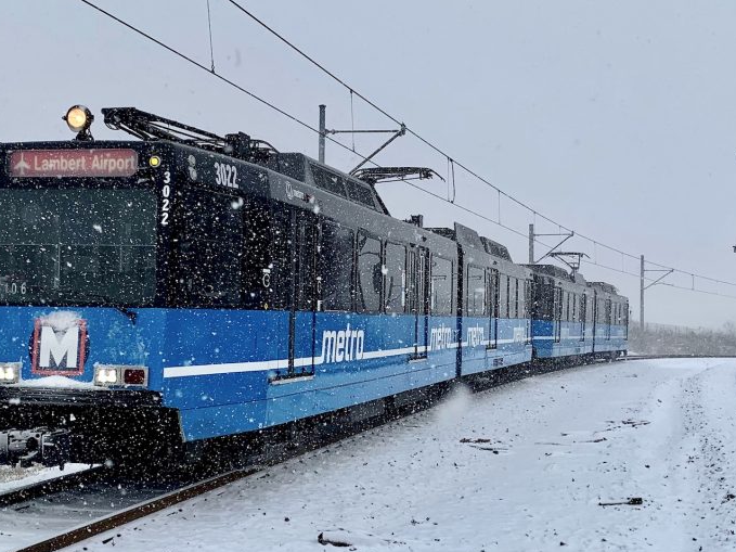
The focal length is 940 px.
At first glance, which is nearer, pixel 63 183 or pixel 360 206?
pixel 63 183

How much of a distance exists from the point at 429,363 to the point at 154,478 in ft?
22.9

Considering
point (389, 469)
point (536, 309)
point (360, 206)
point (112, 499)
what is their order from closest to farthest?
1. point (112, 499)
2. point (389, 469)
3. point (360, 206)
4. point (536, 309)

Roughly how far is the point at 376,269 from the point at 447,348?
4.41 metres

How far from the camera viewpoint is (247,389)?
8.71 m

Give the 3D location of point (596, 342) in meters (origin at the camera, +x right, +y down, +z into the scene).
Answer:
(8.93, 2.59, 37.17)

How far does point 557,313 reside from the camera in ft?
95.0

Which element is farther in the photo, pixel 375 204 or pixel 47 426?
pixel 375 204

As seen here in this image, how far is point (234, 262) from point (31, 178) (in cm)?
189

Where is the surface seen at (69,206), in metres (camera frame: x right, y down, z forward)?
(-2.53, -0.59, 7.93)

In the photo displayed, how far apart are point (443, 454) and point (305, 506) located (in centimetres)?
342

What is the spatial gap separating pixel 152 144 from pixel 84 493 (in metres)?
3.09

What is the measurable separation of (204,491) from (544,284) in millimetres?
20370

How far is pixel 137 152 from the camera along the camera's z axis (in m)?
7.86

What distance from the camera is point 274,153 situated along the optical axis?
1070 centimetres

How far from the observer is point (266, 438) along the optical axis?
996 centimetres

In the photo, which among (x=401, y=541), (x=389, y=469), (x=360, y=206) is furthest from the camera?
(x=360, y=206)

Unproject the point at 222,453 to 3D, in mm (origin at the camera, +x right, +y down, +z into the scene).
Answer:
(-1427, 1746, 9194)

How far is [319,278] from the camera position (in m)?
10.3

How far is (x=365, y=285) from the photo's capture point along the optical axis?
1191 centimetres

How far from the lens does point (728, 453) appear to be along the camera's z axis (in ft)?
37.9

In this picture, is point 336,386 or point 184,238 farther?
point 336,386

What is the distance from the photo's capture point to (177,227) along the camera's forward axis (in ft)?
25.7
